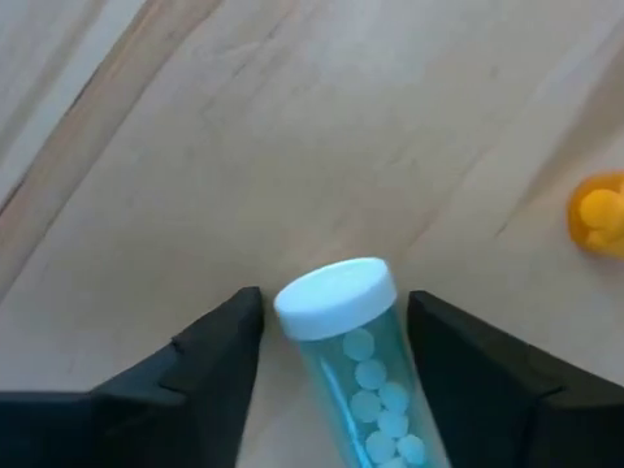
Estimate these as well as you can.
(1) What depth does the camera see the spot at (501, 128) at? Roughly is fine.
Solution: About 111 mm from the camera.
(2) What depth does the camera see the spot at (56, 109) at? Roughly is fine.
Solution: About 100 mm from the camera.
(3) What depth does the camera see the spot at (476, 21) at? Roughly is fine.
Solution: About 106 mm from the camera.
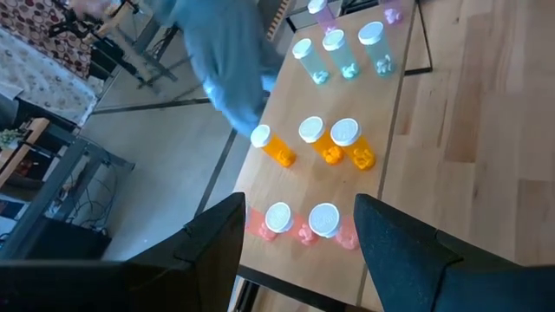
(4) What depth does the camera see the spot at (137, 243) at? Roughly is fine.
Solution: About 2223 mm from the camera.
(5) What depth does the camera see the spot at (349, 104) at? Roughly is fine.
Solution: About 348 mm from the camera.
(6) What depth does the camera see the spot at (286, 288) at? Roughly is fine.
Solution: About 264 mm from the camera.
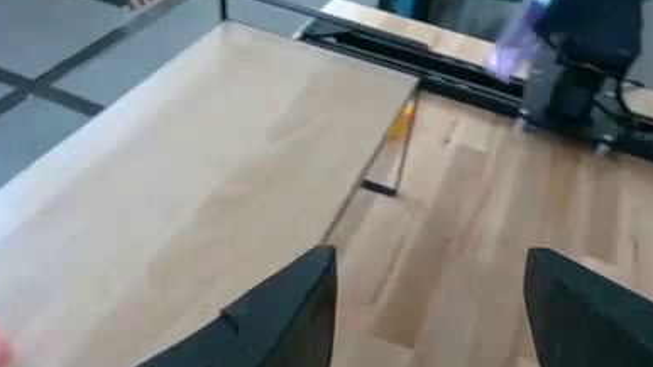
(7) What depth does the camera see the spot at (565, 269) at? Roughly is fine.
Solution: About 90 mm from the camera.
(8) What depth does the camera see the spot at (66, 120) at? Roughly is fine.
Solution: About 1987 mm from the camera.
(9) What depth does the camera see the spot at (124, 344) at? Roughly is fine.
Solution: About 292 mm from the camera.
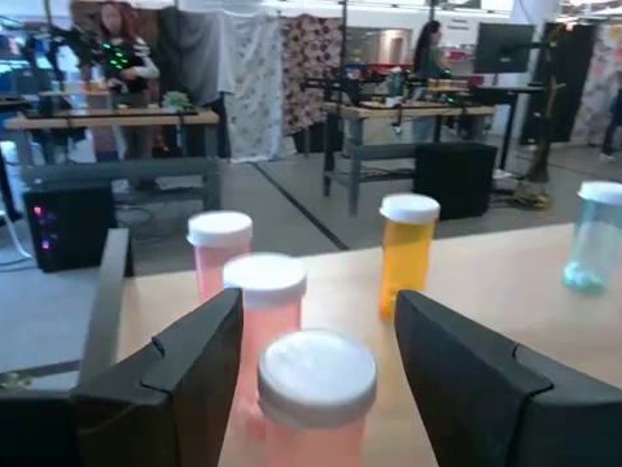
(10) What depth does the camera see the spot at (362, 139) at? Roughly is fine.
Solution: About 3068 mm from the camera.
(11) What depth does the camera see the spot at (354, 247) at? Roughly is fine.
Solution: About 2723 mm from the camera.
(12) What depth does the camera see the spot at (51, 314) at? Roughly is fine.
Solution: About 1977 mm from the camera.
